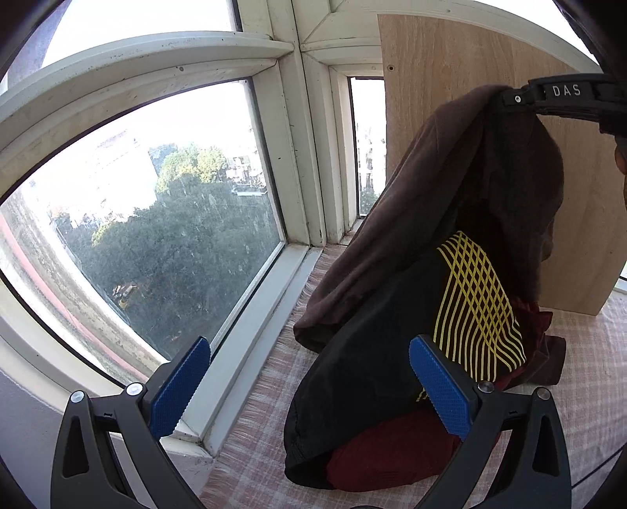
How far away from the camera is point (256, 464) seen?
20.6cm

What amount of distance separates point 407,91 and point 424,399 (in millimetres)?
326

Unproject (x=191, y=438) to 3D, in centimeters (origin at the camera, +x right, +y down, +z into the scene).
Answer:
(-13.7, 20.2, 19.9)

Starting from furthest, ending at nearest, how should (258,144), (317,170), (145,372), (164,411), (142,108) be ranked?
(317,170) > (258,144) > (145,372) > (142,108) > (164,411)

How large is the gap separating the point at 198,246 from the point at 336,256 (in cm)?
26.0

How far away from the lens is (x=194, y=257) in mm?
243

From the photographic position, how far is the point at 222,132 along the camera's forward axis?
241 mm

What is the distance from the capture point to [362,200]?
0.455m

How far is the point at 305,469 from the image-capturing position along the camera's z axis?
17.2 cm

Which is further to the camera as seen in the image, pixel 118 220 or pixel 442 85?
pixel 442 85

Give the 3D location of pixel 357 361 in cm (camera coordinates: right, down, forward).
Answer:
(4.2, 8.6, 19.8)

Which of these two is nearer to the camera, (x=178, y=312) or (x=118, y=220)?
(x=118, y=220)

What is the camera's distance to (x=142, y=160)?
0.157 metres

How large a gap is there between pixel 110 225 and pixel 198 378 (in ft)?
0.481

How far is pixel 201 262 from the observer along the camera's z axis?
254 millimetres

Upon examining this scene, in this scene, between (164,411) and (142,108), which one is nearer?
(164,411)

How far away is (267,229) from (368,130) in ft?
0.785

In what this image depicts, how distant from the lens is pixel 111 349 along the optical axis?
0.148 metres

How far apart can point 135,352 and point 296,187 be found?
317 mm

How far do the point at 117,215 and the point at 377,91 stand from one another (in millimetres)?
380

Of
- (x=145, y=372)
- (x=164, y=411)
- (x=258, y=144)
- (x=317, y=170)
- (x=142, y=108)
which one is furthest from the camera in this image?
(x=317, y=170)

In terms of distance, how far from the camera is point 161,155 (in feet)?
0.572

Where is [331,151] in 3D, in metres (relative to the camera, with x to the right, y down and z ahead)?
(0.034, -0.177, 0.347)
